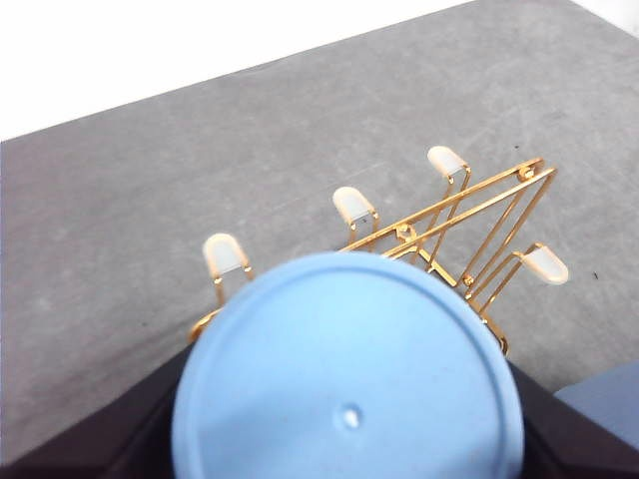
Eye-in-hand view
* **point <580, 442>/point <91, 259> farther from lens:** point <91, 259>
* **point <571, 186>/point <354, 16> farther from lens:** point <354, 16>
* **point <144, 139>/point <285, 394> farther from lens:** point <144, 139>
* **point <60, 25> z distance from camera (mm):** 450
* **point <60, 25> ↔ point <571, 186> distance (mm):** 560
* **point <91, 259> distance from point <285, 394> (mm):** 401
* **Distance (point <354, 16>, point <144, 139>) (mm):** 342
